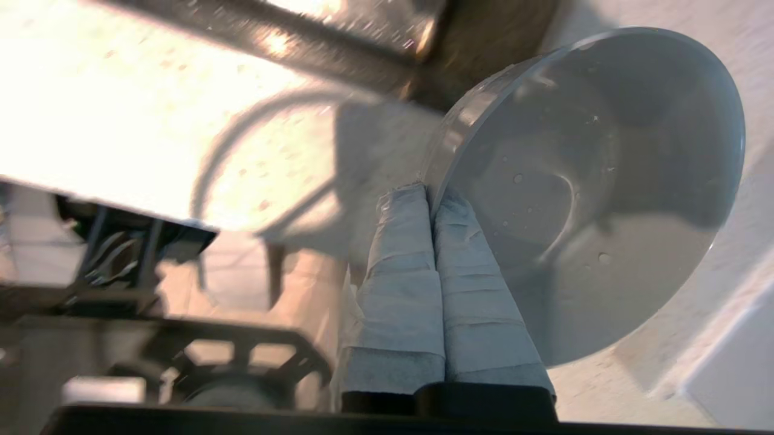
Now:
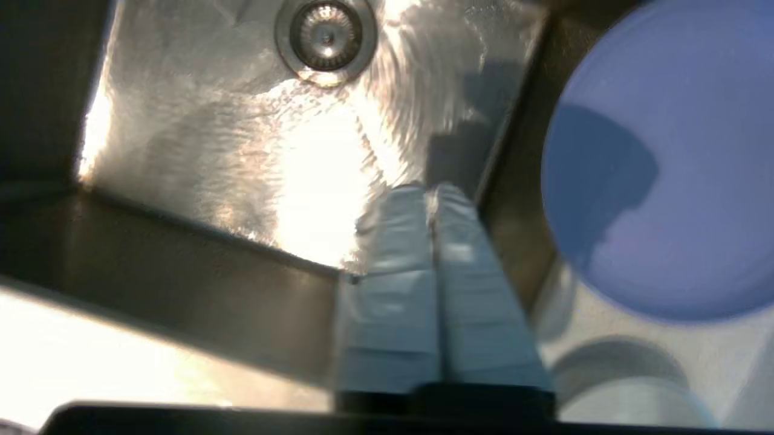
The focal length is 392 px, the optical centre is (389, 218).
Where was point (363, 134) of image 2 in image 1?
out of view
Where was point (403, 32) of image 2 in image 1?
out of view
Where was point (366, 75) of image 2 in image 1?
out of view
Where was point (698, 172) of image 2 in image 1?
out of view
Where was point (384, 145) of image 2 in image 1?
out of view
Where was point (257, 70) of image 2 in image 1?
out of view
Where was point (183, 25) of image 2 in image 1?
out of view
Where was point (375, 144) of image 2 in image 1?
out of view
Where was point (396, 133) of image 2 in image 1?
out of view
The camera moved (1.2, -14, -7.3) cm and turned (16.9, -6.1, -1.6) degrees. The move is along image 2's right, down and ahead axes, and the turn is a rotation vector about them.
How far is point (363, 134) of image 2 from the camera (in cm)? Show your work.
Same point in image 1: out of view, so can't triangulate
Estimated depth ≈ 47.9 cm
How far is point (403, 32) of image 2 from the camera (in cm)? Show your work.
Same point in image 1: out of view, so can't triangulate
Estimated depth ≈ 46.2 cm
